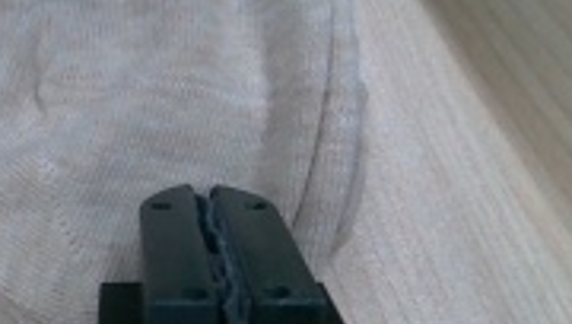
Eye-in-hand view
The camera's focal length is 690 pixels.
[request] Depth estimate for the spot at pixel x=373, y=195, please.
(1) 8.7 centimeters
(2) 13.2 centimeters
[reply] 2
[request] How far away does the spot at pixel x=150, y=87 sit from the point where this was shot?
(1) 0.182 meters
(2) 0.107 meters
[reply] 2
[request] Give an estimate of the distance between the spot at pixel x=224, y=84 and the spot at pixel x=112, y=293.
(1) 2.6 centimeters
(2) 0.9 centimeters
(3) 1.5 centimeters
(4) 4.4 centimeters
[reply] 4
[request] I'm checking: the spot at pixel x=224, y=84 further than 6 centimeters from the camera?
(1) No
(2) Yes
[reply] 2
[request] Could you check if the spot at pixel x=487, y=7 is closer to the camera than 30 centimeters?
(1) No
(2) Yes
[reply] 2
